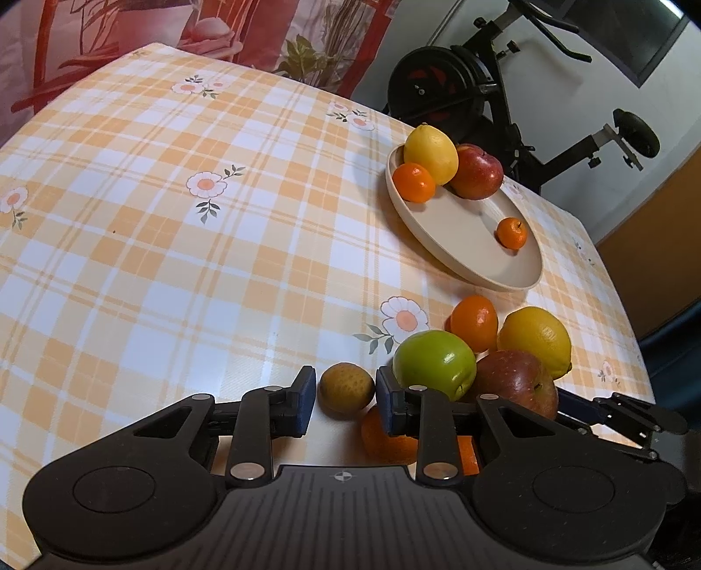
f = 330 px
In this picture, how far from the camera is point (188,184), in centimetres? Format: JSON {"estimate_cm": 21.3}
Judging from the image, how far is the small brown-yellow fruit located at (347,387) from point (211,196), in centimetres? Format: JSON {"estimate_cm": 16.5}
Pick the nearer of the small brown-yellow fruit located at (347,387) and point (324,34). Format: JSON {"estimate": "small brown-yellow fruit located at (347,387)"}
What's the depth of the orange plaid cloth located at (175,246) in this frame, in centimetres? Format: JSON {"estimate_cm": 18.3}
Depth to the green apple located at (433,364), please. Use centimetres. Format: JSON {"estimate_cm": 16.0}
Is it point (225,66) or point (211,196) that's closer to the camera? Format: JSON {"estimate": "point (211,196)"}
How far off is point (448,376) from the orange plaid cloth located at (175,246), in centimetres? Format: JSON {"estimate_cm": 17.6}
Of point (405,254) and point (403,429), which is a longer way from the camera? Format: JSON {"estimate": "point (405,254)"}
